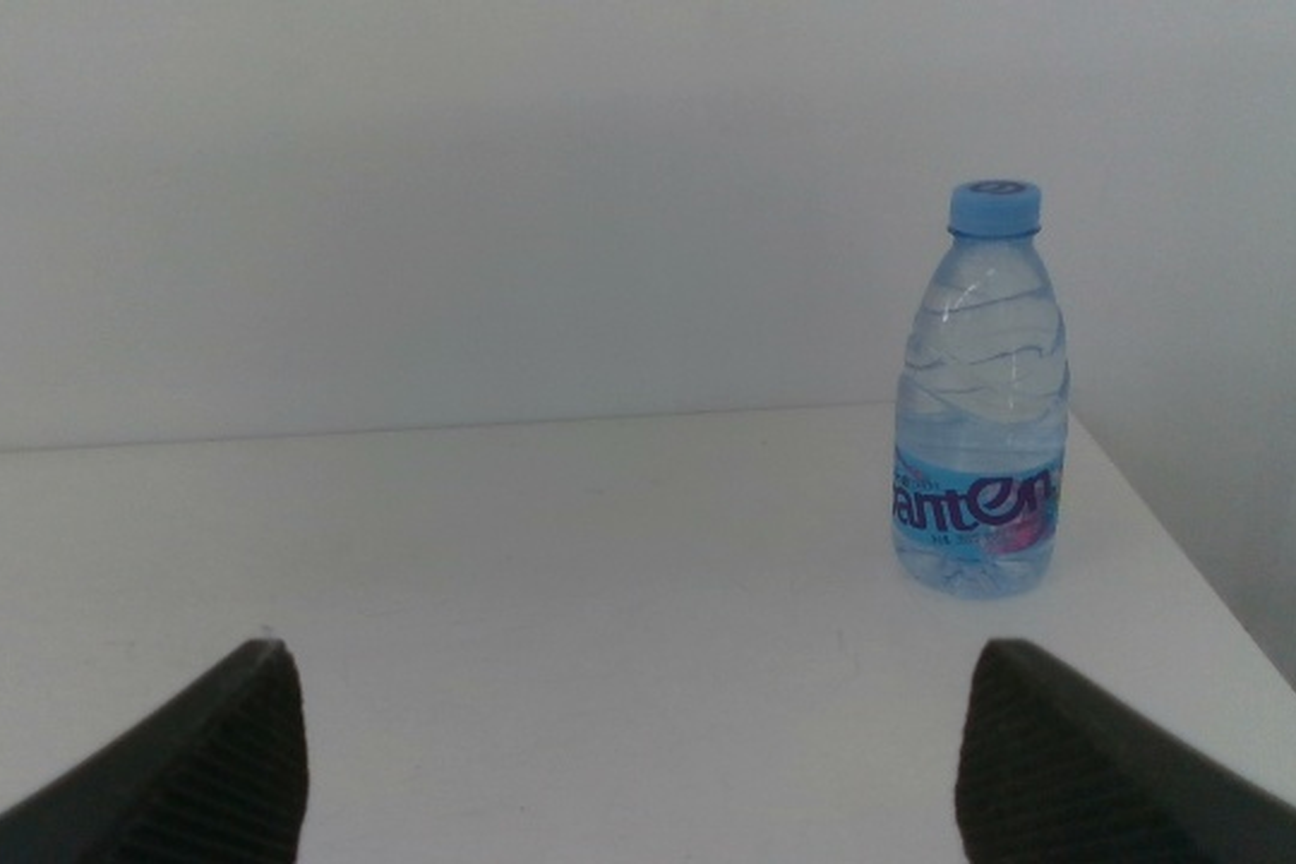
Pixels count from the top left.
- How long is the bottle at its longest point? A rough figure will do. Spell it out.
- Seventeen centimetres
